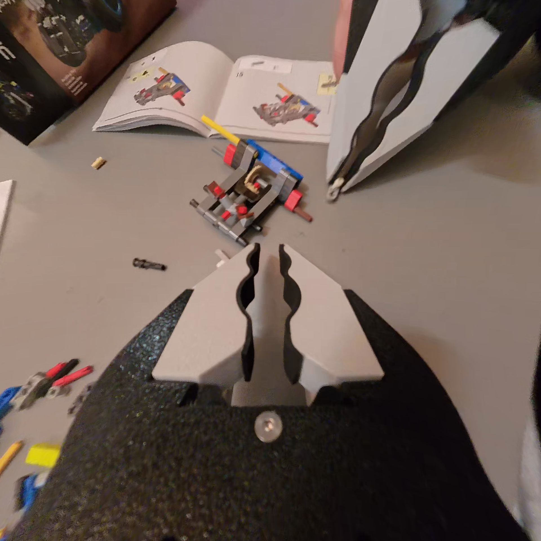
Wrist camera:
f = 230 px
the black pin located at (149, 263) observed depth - 18 cm
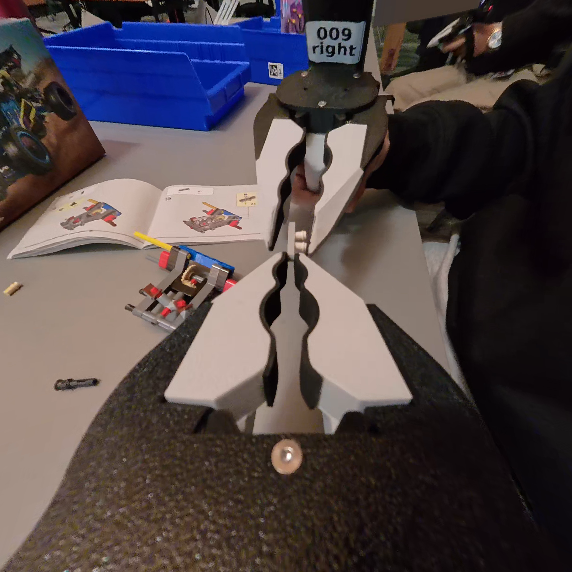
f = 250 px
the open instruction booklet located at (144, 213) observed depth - 28 cm
